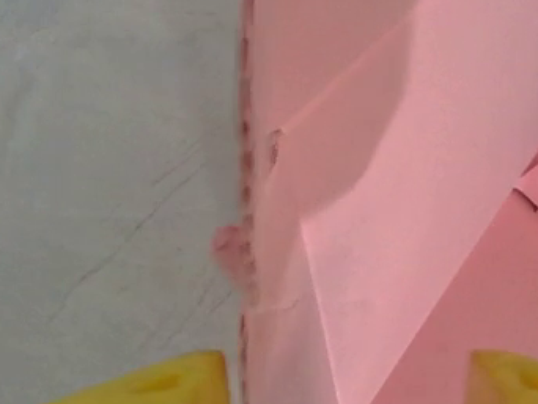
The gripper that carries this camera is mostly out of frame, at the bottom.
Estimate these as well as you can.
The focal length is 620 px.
jaw tips to the paper box at (387, 261) forward along the approach axis (cm): 4.6
lateral move to align with the paper box at (387, 261) (cm; positive means left): -1.0
